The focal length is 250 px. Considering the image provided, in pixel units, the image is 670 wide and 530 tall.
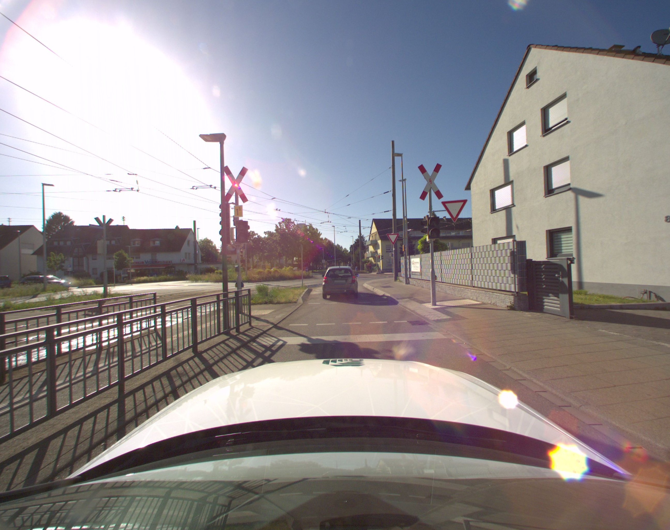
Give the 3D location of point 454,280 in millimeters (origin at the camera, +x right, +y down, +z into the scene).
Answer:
(4841, 716, 10558)

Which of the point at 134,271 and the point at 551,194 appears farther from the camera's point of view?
the point at 134,271

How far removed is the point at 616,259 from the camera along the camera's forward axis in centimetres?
906

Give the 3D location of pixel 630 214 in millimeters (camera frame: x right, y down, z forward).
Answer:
(9993, -1648, 8615)

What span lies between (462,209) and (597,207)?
5817 millimetres

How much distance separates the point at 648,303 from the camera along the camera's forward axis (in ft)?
23.9

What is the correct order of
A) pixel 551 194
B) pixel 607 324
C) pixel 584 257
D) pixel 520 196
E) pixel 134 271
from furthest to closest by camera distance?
pixel 134 271 > pixel 520 196 > pixel 551 194 > pixel 584 257 > pixel 607 324

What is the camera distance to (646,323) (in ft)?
16.8

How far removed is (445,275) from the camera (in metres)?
11.3

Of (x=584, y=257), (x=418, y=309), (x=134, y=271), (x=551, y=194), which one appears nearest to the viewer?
(x=418, y=309)

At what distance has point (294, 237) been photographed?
2385 inches

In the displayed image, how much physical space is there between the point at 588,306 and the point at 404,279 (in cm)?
1054

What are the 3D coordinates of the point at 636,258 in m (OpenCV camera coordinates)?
(10.02, -0.18, 8.48)

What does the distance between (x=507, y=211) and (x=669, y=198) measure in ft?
20.9

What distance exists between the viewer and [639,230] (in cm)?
841

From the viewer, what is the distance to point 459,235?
5389cm

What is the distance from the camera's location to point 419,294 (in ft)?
37.2

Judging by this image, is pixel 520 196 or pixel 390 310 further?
pixel 520 196

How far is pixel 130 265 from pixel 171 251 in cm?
843

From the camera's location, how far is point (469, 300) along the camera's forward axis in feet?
29.5

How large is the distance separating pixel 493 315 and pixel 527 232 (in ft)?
28.1

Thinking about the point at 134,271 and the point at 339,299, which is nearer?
the point at 339,299

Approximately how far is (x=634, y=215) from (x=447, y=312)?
746cm
